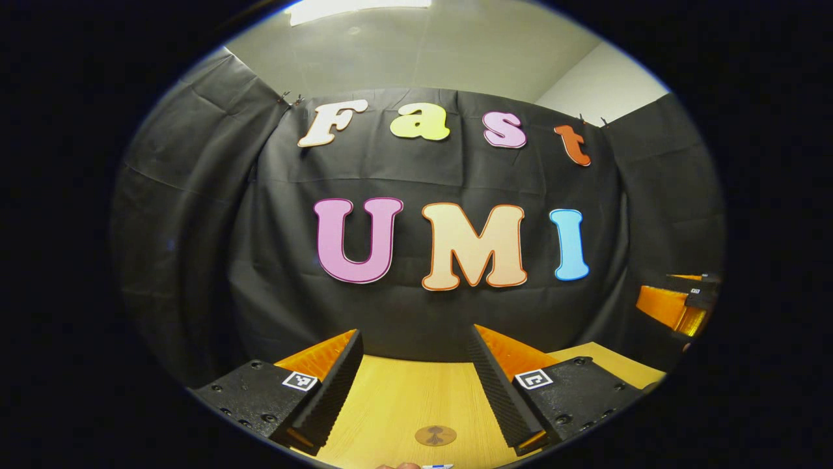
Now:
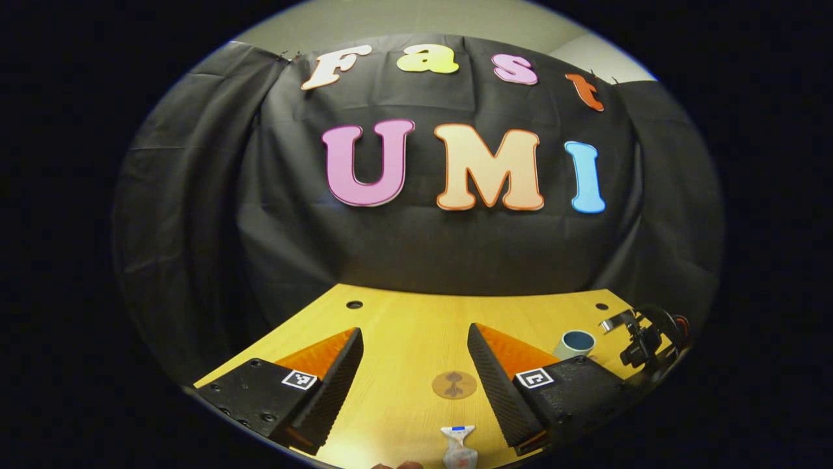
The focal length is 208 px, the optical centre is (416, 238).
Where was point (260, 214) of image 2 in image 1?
[251, 272]
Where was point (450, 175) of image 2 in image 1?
[435, 258]
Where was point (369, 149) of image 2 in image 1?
[359, 227]
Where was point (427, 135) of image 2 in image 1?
[415, 214]
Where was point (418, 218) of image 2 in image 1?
[404, 297]
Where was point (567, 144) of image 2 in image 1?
[552, 213]
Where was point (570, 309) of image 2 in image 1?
hidden
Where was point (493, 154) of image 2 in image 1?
[478, 233]
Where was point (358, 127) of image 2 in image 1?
[349, 202]
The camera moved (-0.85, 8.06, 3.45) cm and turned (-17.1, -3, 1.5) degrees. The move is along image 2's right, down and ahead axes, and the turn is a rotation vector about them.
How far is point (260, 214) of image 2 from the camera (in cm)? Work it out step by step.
Same point in image 1: (251, 272)
Lens distortion: too large to triangulate
Estimated depth ~ 61.9 cm
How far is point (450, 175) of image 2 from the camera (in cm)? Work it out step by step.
Same point in image 1: (435, 258)
Lens distortion: too large to triangulate
Estimated depth ~ 58.0 cm
